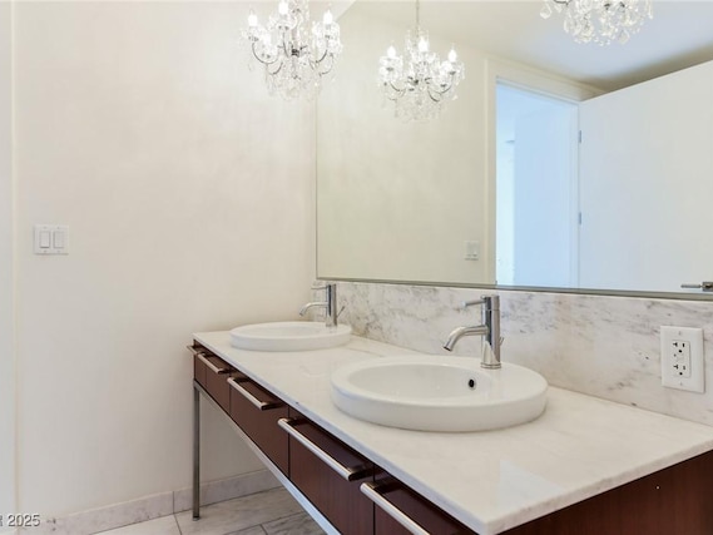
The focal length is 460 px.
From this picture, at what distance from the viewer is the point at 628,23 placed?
961 millimetres

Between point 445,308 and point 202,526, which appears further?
point 202,526

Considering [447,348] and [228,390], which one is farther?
[228,390]

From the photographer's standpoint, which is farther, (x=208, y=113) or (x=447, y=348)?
(x=208, y=113)

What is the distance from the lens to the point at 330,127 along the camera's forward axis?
2.20 m

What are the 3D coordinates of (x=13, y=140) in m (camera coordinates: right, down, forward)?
(-1.21, -0.45, 1.66)

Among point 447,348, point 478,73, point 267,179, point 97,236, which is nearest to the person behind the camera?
point 447,348

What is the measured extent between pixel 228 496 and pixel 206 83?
71.4 inches

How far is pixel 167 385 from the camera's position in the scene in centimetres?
195

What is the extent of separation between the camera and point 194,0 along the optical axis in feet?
6.54

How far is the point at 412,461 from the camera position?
66 centimetres

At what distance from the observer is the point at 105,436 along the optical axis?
6.03ft

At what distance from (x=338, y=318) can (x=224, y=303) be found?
51 cm

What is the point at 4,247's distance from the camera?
165 centimetres

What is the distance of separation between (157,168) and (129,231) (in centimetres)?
28

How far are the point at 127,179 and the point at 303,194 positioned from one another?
0.77 metres

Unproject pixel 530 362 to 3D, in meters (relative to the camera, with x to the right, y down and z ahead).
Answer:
(0.43, 0.24, 1.13)

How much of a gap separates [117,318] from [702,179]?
193 cm

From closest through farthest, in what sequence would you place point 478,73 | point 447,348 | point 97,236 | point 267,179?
point 447,348
point 478,73
point 97,236
point 267,179

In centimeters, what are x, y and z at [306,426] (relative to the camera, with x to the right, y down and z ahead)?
(-10, 33, 95)

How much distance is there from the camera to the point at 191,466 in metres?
1.98

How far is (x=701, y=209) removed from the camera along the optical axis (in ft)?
2.78

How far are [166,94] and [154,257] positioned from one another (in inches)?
26.7
